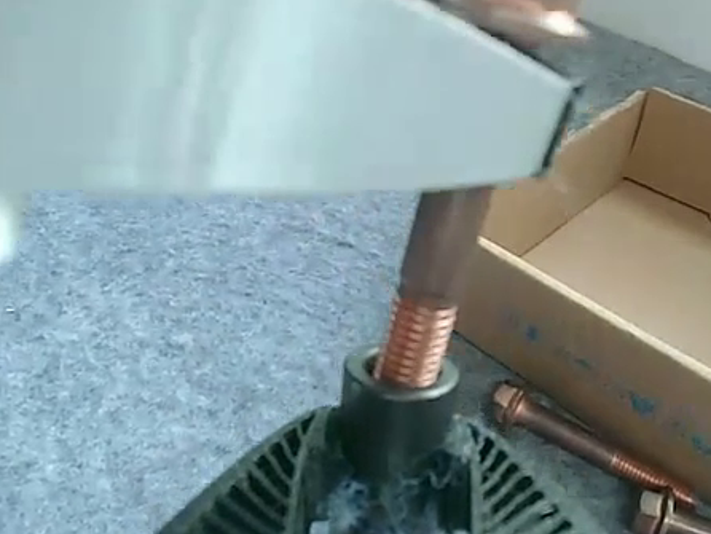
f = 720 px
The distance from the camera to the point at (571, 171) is 31.8 cm.
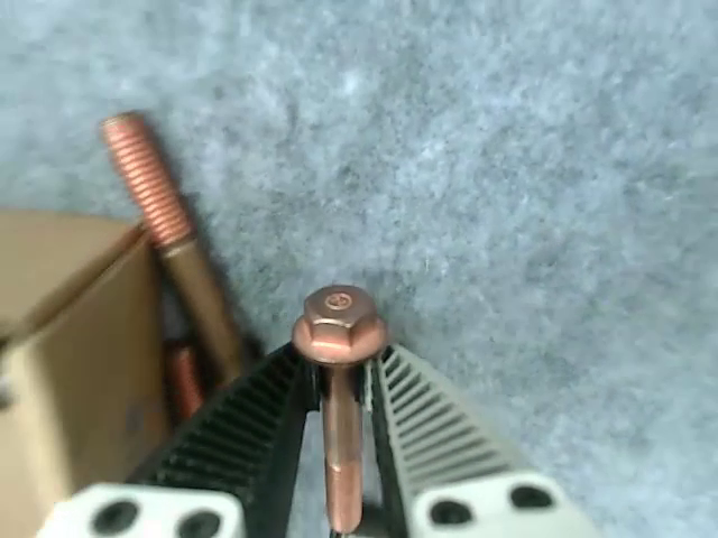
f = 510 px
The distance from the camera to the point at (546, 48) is 9.9 cm.
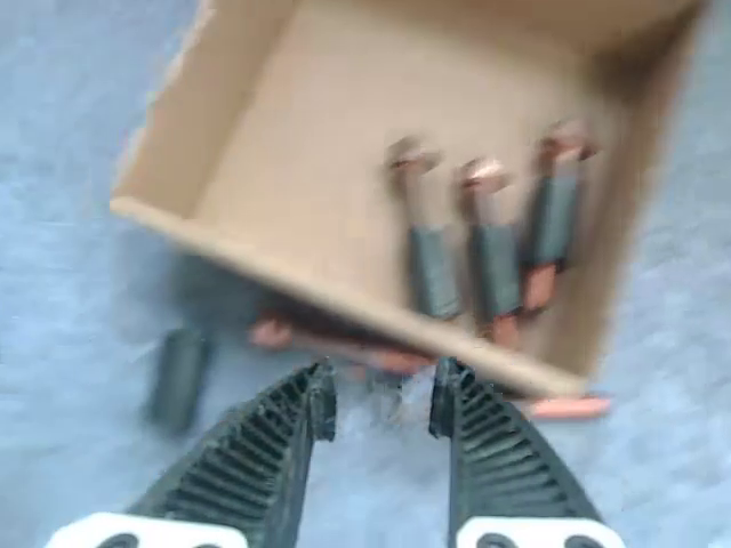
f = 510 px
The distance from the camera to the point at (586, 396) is 18.9 cm.
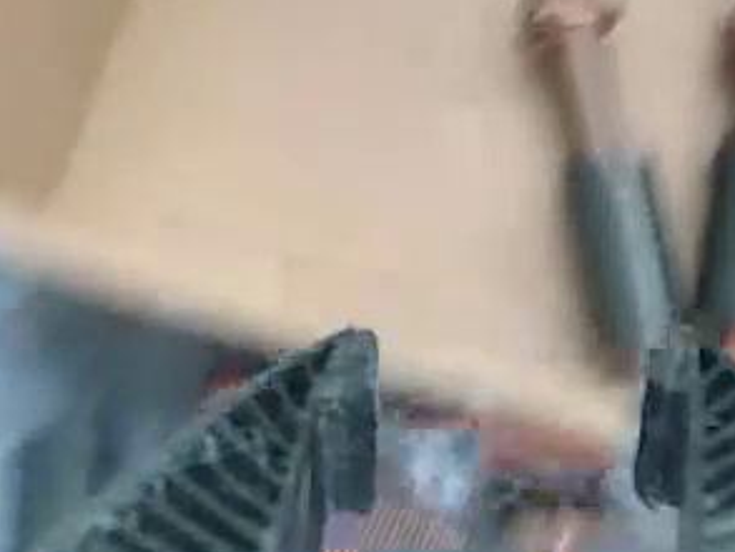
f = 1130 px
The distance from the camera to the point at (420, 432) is 22.1 cm.
